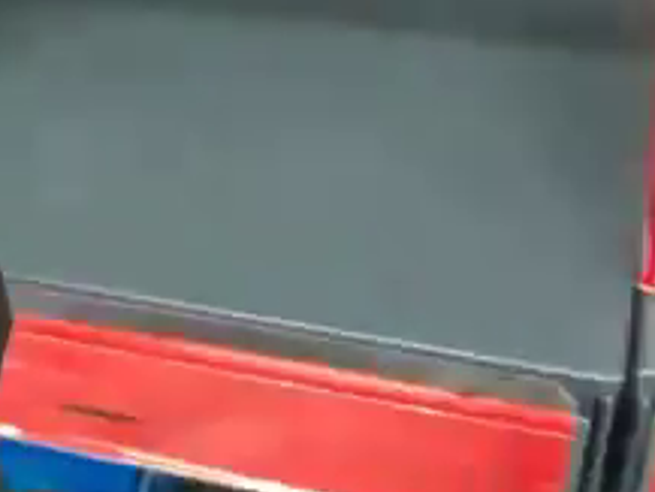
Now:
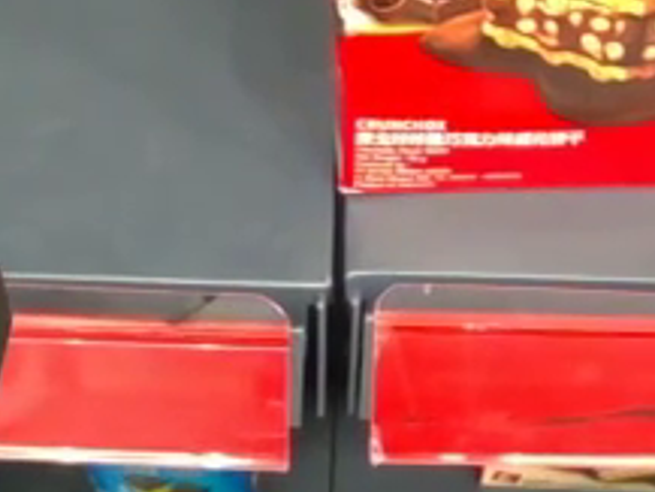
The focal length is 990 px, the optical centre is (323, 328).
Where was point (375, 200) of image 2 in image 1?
out of view
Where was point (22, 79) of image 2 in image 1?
[341, 145]
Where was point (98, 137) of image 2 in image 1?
[406, 207]
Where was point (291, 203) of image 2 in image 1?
[591, 297]
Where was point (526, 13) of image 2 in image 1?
out of view
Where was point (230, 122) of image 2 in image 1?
[535, 207]
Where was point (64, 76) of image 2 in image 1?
[380, 146]
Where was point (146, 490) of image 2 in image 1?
out of view
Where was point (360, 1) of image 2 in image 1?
out of view
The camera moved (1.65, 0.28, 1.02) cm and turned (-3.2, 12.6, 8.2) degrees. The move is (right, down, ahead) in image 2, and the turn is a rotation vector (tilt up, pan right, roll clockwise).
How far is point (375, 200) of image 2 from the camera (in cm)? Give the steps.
Match in image 1: out of view, so can't triangulate
Depth by eye ≈ 24.8 cm
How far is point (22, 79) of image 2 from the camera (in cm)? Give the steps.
Match in image 1: (341, 145)
Lens distortion: small
Corrected for the turn = (341, 145) rotated by (3.2, -12.6, -8.2) degrees = (88, 97)
Disparity in x = 88 − 22 = 66 px
Pixels from centre = 88 − 323 = -235 px
Depth = (focal length × move right − pixels from centre × move ahead) / disparity = (990 × 1.65 − (-235) × 1.02) / 66 = (1633.5 − (-239.7)) / 66 = 1873.2 / 66 = 28.4 cm
